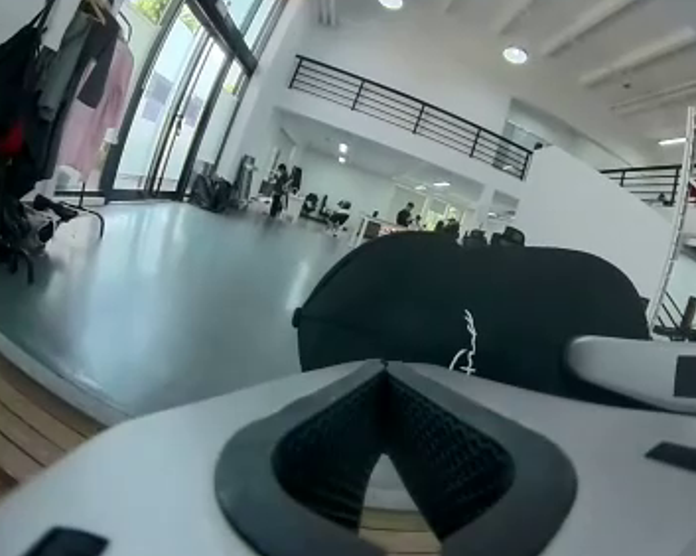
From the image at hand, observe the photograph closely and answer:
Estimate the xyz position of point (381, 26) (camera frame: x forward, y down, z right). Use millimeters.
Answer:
(5281, -5713, 661)

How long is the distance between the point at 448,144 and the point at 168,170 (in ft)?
18.557

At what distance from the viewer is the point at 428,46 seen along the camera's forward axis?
212.92 inches

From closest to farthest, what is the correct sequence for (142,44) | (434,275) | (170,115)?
(434,275) → (142,44) → (170,115)

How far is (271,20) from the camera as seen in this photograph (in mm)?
4138

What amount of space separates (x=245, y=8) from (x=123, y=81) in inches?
128.34

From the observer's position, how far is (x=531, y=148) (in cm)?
626.0

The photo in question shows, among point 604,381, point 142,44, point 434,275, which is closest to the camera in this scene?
point 604,381

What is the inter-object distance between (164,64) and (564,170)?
7155 mm

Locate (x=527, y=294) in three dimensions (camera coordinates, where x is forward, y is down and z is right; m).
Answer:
(0.170, 0.014, 0.112)

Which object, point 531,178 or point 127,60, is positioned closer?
point 127,60

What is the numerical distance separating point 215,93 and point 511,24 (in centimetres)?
660.3

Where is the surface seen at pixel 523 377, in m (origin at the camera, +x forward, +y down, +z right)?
(0.156, 0.061, 0.099)

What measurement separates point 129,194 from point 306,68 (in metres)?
4.793

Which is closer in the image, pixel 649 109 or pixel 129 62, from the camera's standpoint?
pixel 129 62

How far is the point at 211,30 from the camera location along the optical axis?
287.3cm

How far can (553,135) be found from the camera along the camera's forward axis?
6.092 meters

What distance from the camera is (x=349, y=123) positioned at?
5954mm

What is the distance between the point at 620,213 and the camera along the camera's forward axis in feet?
12.435

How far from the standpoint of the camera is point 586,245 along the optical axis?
14.328 feet

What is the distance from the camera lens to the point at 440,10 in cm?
501.3

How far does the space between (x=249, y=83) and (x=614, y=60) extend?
822.1cm

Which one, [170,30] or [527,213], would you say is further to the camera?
[527,213]
